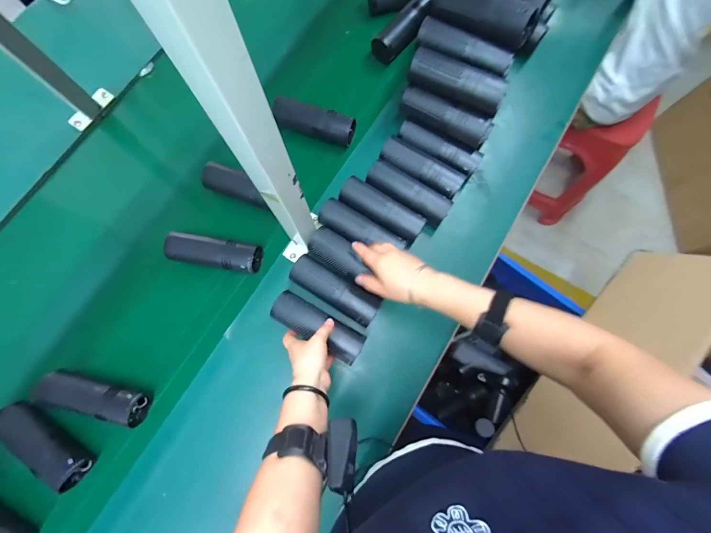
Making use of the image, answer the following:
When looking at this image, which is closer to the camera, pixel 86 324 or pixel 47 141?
pixel 86 324

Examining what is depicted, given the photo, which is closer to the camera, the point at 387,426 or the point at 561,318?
the point at 561,318

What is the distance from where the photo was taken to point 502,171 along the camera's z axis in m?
0.645

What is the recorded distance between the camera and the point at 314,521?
12.72 inches

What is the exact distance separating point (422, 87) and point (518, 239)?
3.403 ft

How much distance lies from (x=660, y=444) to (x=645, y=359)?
10.3 centimetres

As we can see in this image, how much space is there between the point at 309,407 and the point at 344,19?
32.50 inches

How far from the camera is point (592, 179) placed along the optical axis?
1.105 m

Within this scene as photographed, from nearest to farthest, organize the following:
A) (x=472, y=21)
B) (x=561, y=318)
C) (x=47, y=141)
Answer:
(x=561, y=318)
(x=472, y=21)
(x=47, y=141)

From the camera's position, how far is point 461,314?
42.4cm

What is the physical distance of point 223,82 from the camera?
0.744 ft

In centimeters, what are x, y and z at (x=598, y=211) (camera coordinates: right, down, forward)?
(103.7, -23.5, 139.4)

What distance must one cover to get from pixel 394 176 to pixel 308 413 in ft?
1.384

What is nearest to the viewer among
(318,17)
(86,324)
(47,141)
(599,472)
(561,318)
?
(599,472)

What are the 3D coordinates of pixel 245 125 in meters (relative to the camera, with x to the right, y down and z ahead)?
(-0.091, -0.116, 0.270)

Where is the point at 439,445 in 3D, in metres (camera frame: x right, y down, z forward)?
(0.125, 0.264, 0.484)

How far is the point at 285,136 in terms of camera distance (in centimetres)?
64.4

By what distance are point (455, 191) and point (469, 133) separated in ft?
0.360

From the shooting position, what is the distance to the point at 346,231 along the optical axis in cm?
57.9

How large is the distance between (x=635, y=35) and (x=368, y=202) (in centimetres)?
80.3

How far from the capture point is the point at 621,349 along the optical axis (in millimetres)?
337

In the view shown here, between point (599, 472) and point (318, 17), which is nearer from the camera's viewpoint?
point (599, 472)

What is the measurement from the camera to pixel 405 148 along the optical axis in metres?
0.614
